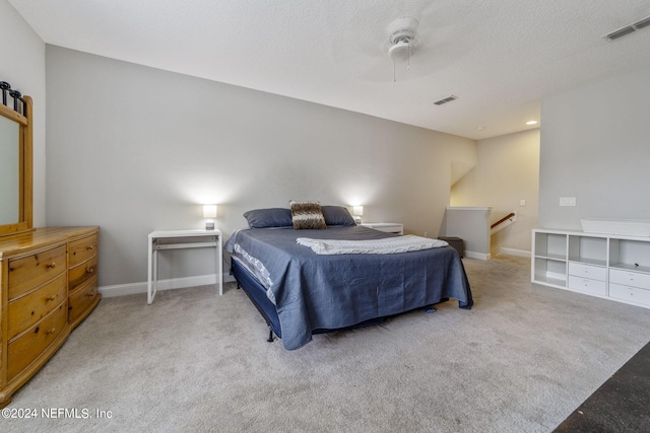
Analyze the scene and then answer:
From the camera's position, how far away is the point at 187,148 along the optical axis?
306 cm

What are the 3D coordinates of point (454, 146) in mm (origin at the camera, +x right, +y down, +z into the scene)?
(2718, -1471, 5492)

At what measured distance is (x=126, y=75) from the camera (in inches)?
109

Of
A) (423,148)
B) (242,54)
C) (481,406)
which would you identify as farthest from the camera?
(423,148)

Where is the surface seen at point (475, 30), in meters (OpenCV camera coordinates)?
(1.27, -1.57, 2.21)

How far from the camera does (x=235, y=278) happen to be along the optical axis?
3262 mm

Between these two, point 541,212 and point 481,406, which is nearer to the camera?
point 481,406

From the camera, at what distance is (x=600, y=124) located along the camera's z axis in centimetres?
308

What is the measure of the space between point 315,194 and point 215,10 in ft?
7.83

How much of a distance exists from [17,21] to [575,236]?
5.97 m

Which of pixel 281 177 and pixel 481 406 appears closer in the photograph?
pixel 481 406

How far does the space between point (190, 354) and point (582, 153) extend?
464 centimetres

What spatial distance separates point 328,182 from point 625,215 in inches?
138

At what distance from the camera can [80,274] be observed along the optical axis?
219cm

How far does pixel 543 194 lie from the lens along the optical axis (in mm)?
3574

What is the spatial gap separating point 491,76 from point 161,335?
4.11m

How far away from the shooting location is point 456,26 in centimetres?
216

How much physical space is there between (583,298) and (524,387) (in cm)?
215

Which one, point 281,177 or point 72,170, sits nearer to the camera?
point 72,170

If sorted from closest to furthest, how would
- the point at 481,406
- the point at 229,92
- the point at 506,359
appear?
1. the point at 481,406
2. the point at 506,359
3. the point at 229,92

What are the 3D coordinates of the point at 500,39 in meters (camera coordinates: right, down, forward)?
(1.55, -1.57, 2.31)

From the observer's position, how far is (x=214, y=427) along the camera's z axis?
114 cm

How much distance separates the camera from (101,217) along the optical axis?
8.95 feet
